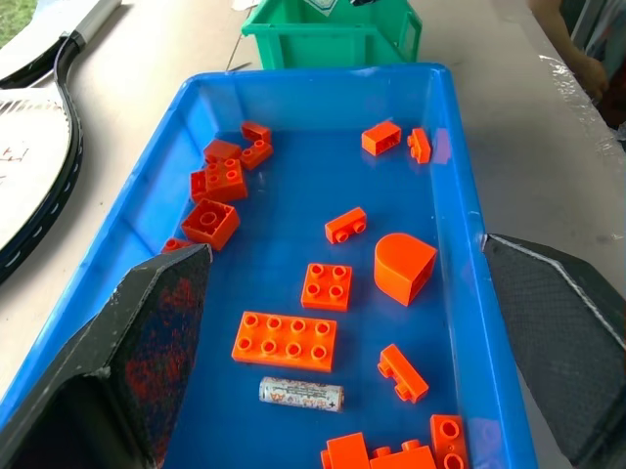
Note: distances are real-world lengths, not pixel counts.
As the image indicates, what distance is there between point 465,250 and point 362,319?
7.3 centimetres

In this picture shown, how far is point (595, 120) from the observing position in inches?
12.89

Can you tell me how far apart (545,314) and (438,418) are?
14.0cm

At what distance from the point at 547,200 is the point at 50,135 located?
1.527 ft

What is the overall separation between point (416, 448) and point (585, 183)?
238mm

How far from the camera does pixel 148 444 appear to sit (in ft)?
0.208

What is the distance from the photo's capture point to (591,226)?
26.4cm

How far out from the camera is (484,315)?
17.3cm

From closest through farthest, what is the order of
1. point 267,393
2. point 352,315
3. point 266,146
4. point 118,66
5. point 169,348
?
point 169,348, point 267,393, point 352,315, point 266,146, point 118,66

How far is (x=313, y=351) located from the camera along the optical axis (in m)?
0.215

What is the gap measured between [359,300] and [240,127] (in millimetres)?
204

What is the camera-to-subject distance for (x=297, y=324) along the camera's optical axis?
22.8 centimetres

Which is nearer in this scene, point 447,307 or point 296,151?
point 447,307

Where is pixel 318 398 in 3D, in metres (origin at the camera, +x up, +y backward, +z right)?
(-0.084, -0.201, 0.002)

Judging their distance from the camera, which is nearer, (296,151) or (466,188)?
(466,188)

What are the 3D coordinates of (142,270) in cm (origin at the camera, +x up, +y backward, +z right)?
(-0.6, -7.3, -3.3)

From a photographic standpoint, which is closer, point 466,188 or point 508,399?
point 508,399

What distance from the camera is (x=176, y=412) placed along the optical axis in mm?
73

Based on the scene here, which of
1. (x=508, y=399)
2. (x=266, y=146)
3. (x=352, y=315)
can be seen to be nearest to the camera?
(x=508, y=399)

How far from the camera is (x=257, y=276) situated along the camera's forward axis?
26.2 centimetres

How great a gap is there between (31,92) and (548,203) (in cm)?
54.1

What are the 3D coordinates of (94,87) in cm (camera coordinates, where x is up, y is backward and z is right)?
(18.3, -45.9, -26.6)

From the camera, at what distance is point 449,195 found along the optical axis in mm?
240
